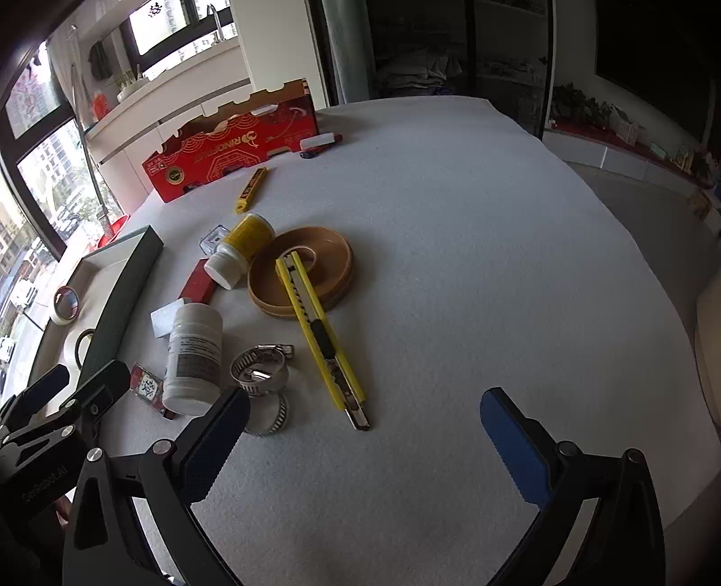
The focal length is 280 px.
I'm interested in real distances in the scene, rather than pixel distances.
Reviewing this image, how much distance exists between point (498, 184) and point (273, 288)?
0.25m

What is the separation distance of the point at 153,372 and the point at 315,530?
0.18 m

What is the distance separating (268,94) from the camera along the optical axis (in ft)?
1.45

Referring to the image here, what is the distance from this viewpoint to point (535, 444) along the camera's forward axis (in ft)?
0.21

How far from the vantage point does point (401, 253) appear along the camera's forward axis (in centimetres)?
21.4

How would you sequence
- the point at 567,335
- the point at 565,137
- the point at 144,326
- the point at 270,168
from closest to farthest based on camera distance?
the point at 567,335, the point at 144,326, the point at 270,168, the point at 565,137

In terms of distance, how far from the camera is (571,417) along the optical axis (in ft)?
0.41

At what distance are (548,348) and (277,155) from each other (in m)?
0.42

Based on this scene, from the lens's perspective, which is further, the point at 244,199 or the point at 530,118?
the point at 530,118

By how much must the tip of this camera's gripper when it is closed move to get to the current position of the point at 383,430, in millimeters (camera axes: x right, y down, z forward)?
(10, 30, 12)

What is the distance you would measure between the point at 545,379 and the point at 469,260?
0.345ft

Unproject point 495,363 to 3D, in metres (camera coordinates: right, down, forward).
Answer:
(0.080, 0.033, 0.153)

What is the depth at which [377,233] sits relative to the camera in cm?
23.0

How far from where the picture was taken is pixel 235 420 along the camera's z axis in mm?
94

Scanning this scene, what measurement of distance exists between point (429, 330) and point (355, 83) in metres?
0.93

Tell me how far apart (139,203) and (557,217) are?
6.207 ft

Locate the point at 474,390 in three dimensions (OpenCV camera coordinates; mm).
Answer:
(64, 47, 147)

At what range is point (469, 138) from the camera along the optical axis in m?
0.34

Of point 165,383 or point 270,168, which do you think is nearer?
point 165,383

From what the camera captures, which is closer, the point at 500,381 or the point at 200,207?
the point at 500,381

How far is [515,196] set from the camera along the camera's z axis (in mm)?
244

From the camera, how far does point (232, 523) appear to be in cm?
11.3

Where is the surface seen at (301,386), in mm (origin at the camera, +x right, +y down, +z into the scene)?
(-38, 48, 162)

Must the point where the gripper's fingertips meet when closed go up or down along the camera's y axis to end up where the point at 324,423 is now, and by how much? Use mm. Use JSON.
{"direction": "down", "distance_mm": 29}

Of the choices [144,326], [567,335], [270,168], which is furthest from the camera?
[270,168]

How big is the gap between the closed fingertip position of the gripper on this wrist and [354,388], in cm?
2.2

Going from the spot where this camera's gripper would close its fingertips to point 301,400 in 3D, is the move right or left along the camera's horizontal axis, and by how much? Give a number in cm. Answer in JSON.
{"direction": "left", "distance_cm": 3.8}
